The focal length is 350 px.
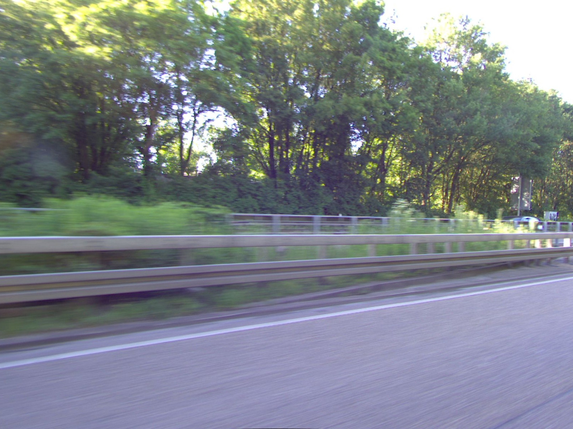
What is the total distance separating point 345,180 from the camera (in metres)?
29.9

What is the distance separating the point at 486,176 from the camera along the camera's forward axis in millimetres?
41803

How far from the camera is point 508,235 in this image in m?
10.2

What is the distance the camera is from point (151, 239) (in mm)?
5034

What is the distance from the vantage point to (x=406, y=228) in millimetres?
9497

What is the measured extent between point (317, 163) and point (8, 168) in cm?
1981

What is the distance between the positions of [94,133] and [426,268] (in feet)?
74.1

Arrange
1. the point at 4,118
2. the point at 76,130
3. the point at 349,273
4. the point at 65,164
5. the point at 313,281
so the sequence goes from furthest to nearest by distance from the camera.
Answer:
the point at 65,164 > the point at 76,130 > the point at 4,118 > the point at 349,273 > the point at 313,281

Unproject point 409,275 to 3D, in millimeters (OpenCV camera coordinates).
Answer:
(2661, 1277, 7673)

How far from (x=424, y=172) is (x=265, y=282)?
110 ft

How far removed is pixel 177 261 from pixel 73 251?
1.61 metres

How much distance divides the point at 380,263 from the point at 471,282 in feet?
9.11

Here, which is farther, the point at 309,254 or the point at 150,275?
the point at 309,254

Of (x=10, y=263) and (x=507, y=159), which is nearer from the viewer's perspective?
(x=10, y=263)

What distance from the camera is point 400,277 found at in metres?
7.49

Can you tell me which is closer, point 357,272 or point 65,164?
point 357,272

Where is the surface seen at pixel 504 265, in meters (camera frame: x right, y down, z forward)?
(6.32, 1.43, 10.38)

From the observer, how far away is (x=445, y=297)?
6806mm

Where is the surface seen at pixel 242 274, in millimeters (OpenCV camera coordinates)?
(-693, 909, 5556)

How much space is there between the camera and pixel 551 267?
10786 mm

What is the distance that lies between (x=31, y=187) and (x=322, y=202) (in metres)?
18.7

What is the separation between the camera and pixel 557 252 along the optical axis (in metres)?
11.4

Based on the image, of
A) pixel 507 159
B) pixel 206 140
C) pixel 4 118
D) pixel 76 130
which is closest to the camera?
pixel 4 118
